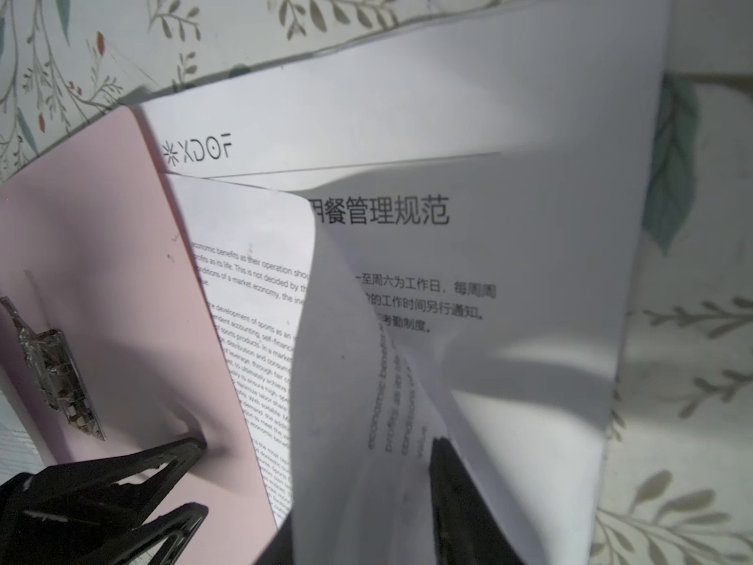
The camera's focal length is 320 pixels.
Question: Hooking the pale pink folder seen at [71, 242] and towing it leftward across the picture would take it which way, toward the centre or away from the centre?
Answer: away from the centre

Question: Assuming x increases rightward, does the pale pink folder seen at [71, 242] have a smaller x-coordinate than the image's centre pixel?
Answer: yes

